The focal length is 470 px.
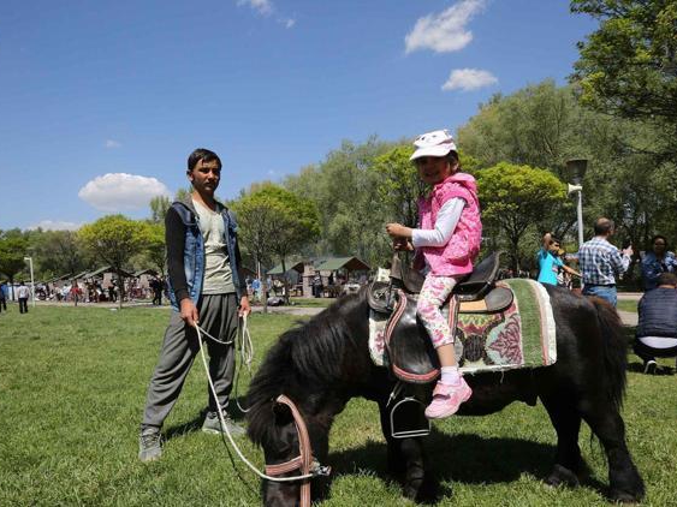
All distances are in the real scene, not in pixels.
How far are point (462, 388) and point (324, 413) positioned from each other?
874 millimetres

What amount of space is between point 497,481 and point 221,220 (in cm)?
322

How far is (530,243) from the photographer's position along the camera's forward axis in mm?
32019

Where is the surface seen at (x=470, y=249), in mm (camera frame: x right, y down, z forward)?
(858, -28, 3112)

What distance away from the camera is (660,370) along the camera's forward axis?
7.43 metres

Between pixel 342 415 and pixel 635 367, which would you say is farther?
pixel 635 367

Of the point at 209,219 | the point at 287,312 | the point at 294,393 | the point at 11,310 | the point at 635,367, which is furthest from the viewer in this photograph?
the point at 11,310

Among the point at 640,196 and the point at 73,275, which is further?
the point at 73,275

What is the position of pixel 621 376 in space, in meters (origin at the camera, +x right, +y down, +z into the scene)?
(2.00, 0.87, 3.44)

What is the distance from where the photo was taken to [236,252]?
4681mm

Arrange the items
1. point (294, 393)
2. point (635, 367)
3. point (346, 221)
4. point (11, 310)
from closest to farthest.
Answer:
point (294, 393) → point (635, 367) → point (11, 310) → point (346, 221)

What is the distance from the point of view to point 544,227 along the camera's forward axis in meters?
32.5

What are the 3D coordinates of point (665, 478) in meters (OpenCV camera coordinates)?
(2.42, 1.67, 3.60)

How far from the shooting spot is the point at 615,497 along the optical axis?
10.8 ft

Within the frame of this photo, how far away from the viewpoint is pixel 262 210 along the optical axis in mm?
24144

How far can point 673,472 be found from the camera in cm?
370

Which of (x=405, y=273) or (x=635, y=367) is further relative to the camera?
(x=635, y=367)

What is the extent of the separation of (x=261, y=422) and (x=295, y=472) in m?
0.35

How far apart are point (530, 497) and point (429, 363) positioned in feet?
4.21

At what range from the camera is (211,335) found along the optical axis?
418 centimetres

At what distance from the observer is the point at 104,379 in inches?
285

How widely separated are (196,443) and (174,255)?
175 cm

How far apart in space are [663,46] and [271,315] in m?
14.7
